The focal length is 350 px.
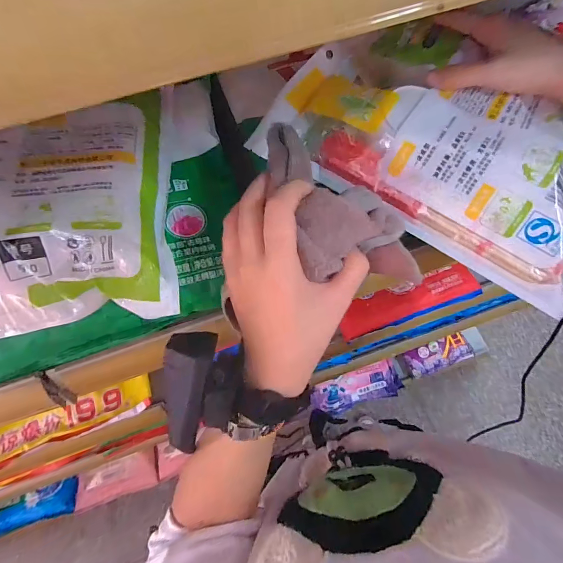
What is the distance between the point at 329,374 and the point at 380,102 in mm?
669

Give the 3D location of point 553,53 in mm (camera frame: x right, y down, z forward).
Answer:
(211, -177, 238)

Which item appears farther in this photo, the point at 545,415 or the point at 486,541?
the point at 545,415

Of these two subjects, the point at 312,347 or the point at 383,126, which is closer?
the point at 312,347

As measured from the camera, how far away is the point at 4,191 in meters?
0.264

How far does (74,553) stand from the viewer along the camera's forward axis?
128.2 centimetres

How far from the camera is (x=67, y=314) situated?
273 mm

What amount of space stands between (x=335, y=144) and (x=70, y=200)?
207 mm

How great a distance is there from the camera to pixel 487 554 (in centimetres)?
21.3

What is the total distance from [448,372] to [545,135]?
4.413 feet

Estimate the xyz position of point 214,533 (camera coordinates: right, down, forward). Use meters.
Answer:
(-0.050, 0.194, 0.293)

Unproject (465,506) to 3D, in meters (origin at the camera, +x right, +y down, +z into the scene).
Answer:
(0.128, 0.153, 0.243)

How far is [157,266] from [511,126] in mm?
295

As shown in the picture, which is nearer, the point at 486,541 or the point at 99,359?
the point at 486,541

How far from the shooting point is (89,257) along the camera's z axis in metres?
0.256

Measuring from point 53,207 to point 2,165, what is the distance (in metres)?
0.058

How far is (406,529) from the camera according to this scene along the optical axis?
0.791 feet

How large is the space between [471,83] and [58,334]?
1.346 ft

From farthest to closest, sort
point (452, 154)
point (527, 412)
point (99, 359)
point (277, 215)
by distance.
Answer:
point (527, 412) > point (99, 359) > point (452, 154) > point (277, 215)

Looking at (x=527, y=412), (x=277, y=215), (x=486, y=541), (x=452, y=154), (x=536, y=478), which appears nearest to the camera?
(x=277, y=215)

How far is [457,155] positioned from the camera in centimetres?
25.1

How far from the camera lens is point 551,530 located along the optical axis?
218 millimetres

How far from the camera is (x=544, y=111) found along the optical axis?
0.838ft
